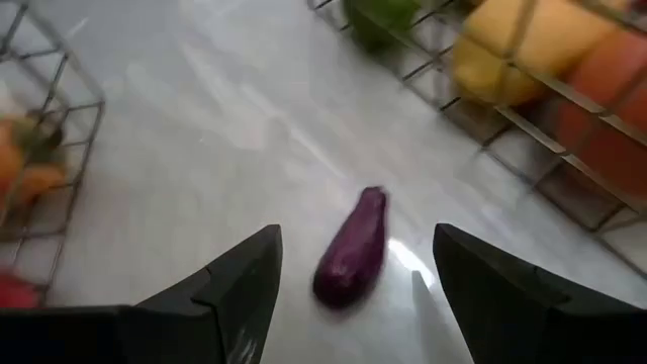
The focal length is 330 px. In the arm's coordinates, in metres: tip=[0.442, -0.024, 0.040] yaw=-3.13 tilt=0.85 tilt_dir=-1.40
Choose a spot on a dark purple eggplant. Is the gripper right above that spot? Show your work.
Dark purple eggplant: pixel (349, 268)
Where the gripper would land: (363, 262)
Gap right in the image ≈ -0.006 m
Gap up in the image ≈ -0.002 m
Image right, in the arm's axes = (cos(yaw), sin(yaw)) = (cos(-3.13), sin(-3.13)) = (-1.000, -0.012)
Image up, in the arm's axes = (-sin(yaw), cos(yaw)) = (0.012, -1.000)
Move = gap right × image right + gap up × image up = -0.006 × (-1.000, -0.012) + (-0.002) × (0.012, -1.000) = (0.006, 0.002) m
New position = tip + move = (0.442, -0.024) + (0.006, 0.002) = (0.448, -0.022) m
Distance to move = √(0.006² + 0.002²) = 0.006 m
Lined up (within 0.02 m)? 0.006 < 0.02, so yes
